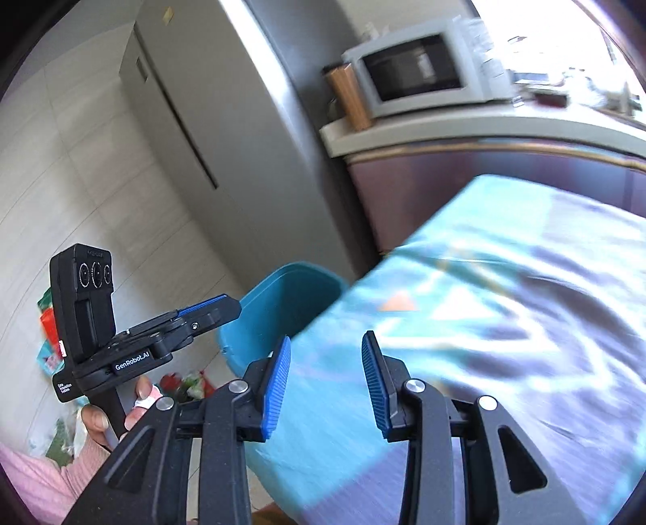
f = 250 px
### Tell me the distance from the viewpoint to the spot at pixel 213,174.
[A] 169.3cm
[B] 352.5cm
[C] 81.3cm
C

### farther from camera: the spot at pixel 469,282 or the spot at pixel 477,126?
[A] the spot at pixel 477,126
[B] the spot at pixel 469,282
A

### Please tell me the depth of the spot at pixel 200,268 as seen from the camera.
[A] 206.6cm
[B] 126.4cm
B

